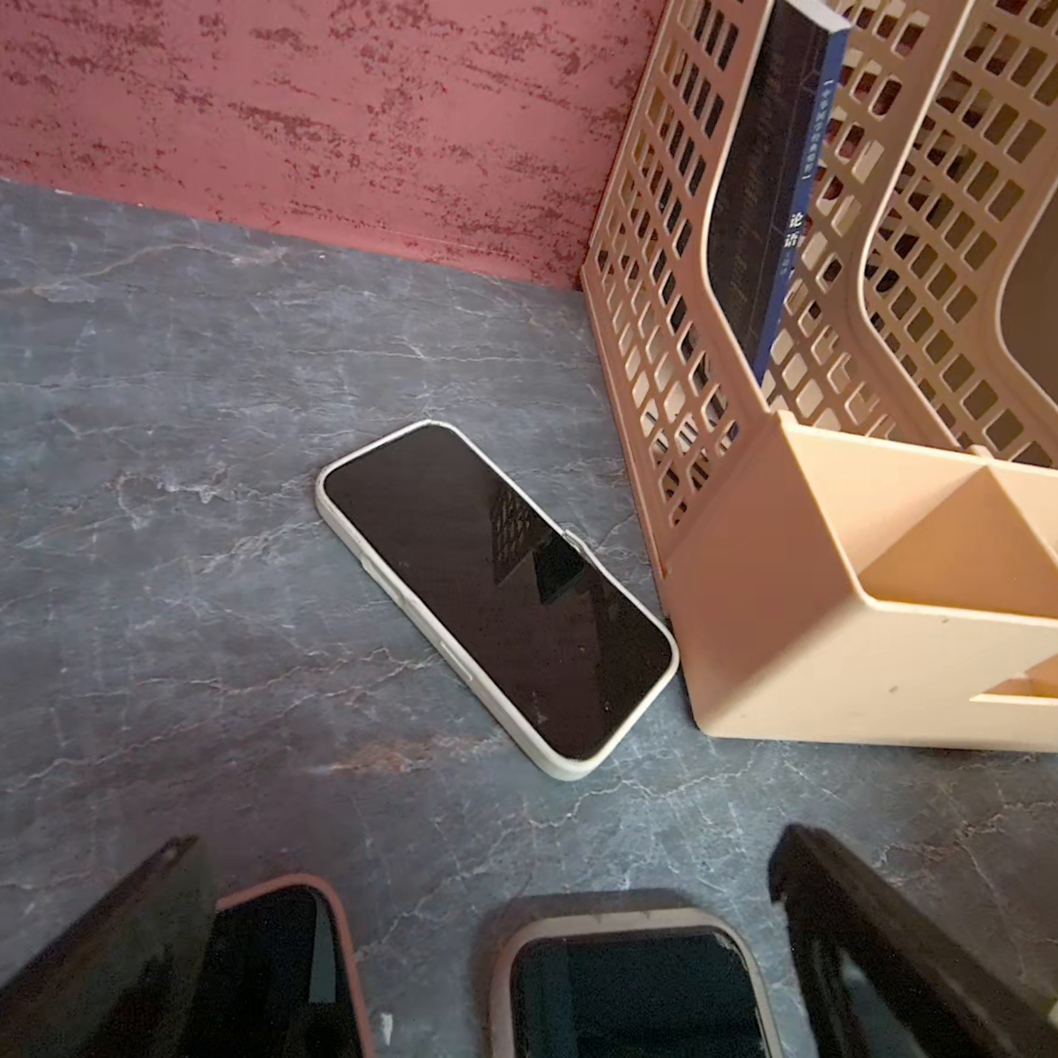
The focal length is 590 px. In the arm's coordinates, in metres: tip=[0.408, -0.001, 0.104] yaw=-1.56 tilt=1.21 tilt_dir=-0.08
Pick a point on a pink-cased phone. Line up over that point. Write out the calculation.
Pink-cased phone: pixel (280, 972)
Going straight down, the gripper lands at: (420, 956)
Offset right in the image ≈ -0.036 m
Offset up in the image ≈ -0.005 m
Image right, in the arm's axes = (cos(yaw), sin(yaw)) = (cos(-1.56), sin(-1.56)) = (0.011, -1.000)
Image up, in the arm's axes = (-sin(yaw), cos(yaw)) = (1.000, 0.011)
Move = offset right × image right + offset up × image up = -0.036 × (0.011, -1.000) + (-0.005) × (1.000, 0.011) = (-0.005, 0.036) m
Target = tip + move = (0.408, -0.001) + (-0.005, 0.036) = (0.403, 0.035) m
Length of the move = √((-0.005)² + 0.036²) = 0.036 m
Lined up before moving (within 0.02 m)? 0.036 ≥ 0.02, so no
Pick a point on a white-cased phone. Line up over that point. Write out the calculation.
White-cased phone: pixel (496, 597)
Going straight down, the gripper lands at: (420, 956)
Offset right in the image ≈ 0.019 m
Offset up in the image ≈ 0.110 m
Image right, in the arm's axes = (cos(yaw), sin(yaw)) = (cos(-1.56), sin(-1.56)) = (0.011, -1.000)
Image up, in the arm's axes = (-sin(yaw), cos(yaw)) = (1.000, 0.011)
Move = offset right × image right + offset up × image up = 0.019 × (0.011, -1.000) + 0.110 × (1.000, 0.011) = (0.110, -0.018) m
Target = tip + move = (0.408, -0.001) + (0.110, -0.018) = (0.518, -0.019) m
Length of the move = √(0.110² + (-0.018)²) = 0.111 m
Lined up before moving (within 0.02 m)? 0.111 ≥ 0.02, so no
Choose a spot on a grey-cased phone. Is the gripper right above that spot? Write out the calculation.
Grey-cased phone: pixel (629, 989)
Going straight down, the gripper lands at: (420, 956)
Offset right in the image ≈ 0.056 m
Offset up in the image ≈ -0.007 m
Image right, in the arm's axes = (cos(yaw), sin(yaw)) = (cos(-1.56), sin(-1.56)) = (0.011, -1.000)
Image up, in the arm's axes = (-sin(yaw), cos(yaw)) = (1.000, 0.011)
Move = offset right × image right + offset up × image up = 0.056 × (0.011, -1.000) + (-0.007) × (1.000, 0.011) = (-0.006, -0.056) m
Target = tip + move = (0.408, -0.001) + (-0.006, -0.056) = (0.402, -0.057) m
Length of the move = √((-0.006)² + (-0.056)²) = 0.056 m
Lined up (within 0.02 m)? 0.056 ≥ 0.02, so no
